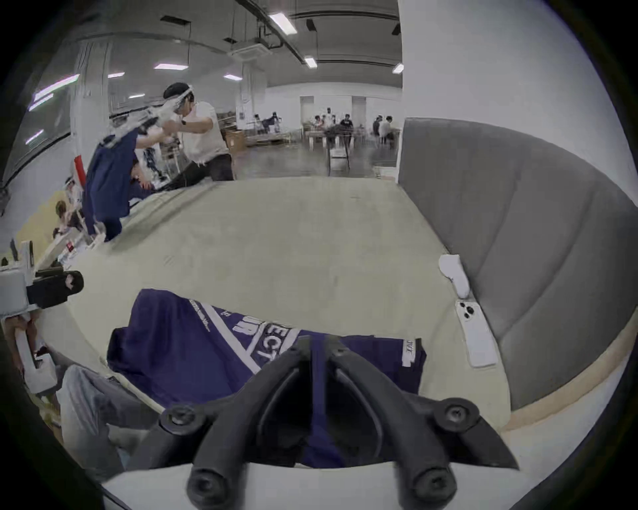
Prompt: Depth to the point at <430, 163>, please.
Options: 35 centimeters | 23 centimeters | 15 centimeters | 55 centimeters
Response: 55 centimeters

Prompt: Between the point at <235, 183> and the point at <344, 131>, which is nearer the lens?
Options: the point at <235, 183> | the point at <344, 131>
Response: the point at <235, 183>

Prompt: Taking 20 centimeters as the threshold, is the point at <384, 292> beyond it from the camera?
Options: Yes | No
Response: Yes

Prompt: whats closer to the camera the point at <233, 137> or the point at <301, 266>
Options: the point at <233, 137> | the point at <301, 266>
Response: the point at <301, 266>

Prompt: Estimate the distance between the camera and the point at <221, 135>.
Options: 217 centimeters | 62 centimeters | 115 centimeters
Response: 115 centimeters

